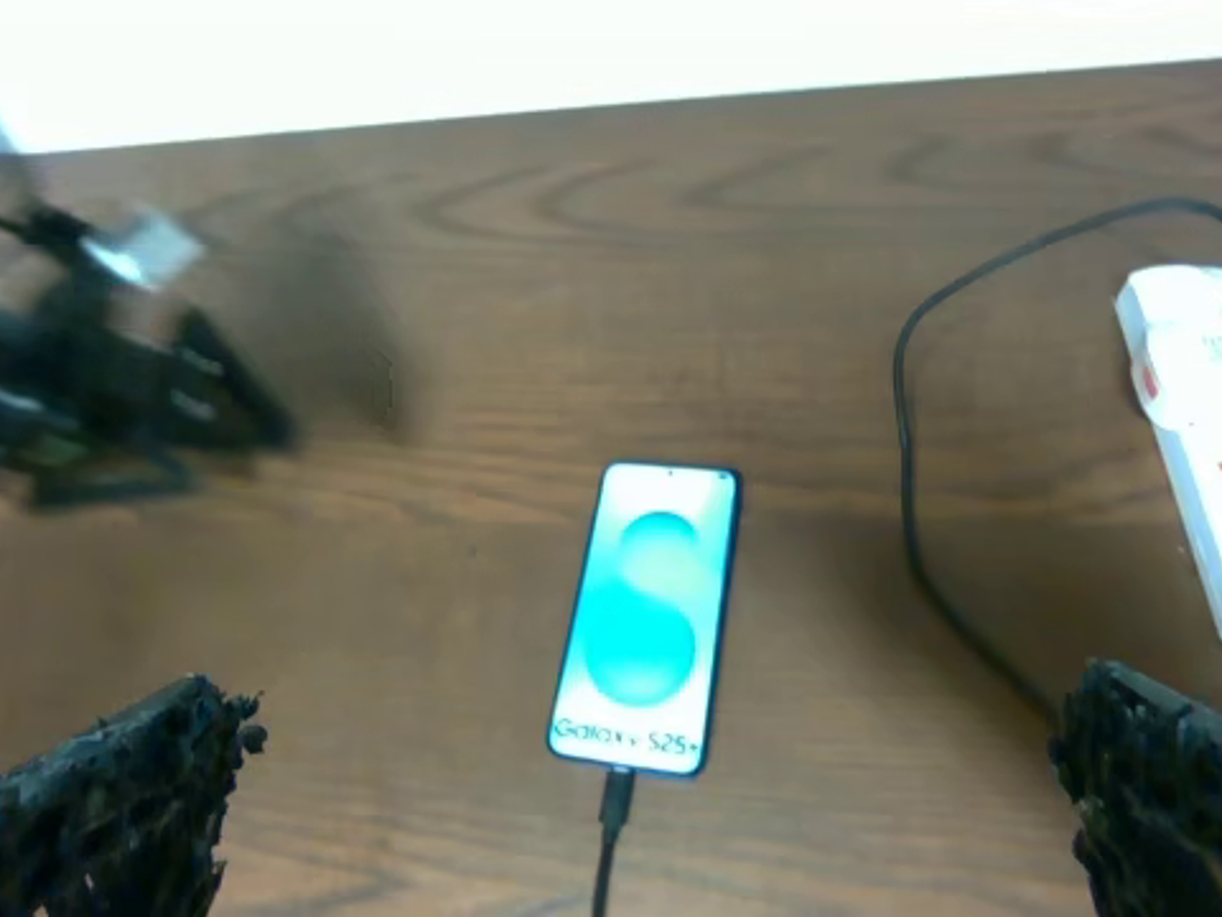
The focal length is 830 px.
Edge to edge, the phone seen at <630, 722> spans 7.5cm.
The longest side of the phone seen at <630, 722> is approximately 15.7cm.
